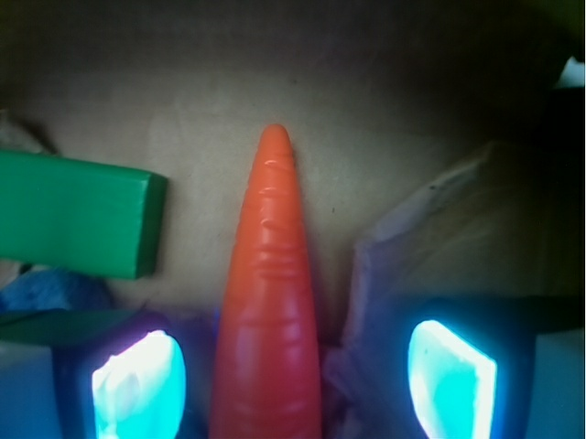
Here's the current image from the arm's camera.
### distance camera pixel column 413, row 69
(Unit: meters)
0.088 m

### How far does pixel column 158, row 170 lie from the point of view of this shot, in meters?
0.093 m

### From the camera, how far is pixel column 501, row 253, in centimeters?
8.6 cm

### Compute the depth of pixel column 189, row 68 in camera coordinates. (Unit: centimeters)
9.1 cm

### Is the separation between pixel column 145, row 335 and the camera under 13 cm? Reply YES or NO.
YES

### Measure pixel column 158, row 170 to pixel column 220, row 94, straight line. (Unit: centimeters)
3.0 cm

